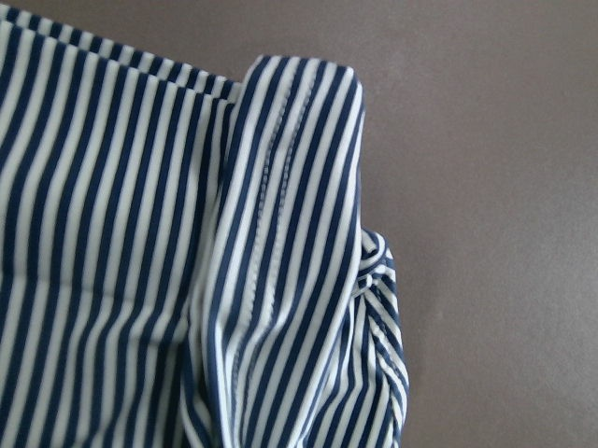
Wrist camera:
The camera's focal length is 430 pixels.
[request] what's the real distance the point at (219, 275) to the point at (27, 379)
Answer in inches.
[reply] Approximately 2.6 in.
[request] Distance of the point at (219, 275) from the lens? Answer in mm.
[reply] Approximately 134 mm.
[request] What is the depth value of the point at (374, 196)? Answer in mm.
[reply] Approximately 169 mm.
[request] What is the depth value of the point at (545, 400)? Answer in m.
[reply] Approximately 0.194 m.
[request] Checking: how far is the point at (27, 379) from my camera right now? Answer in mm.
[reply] Approximately 130 mm.
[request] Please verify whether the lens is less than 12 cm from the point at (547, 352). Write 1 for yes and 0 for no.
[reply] 0
